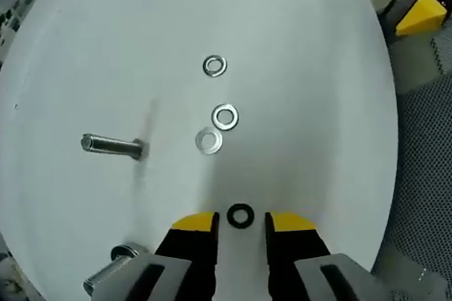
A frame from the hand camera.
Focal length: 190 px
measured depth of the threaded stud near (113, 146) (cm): 9
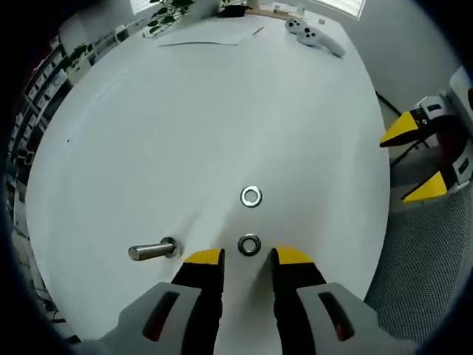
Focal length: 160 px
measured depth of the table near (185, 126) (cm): 16
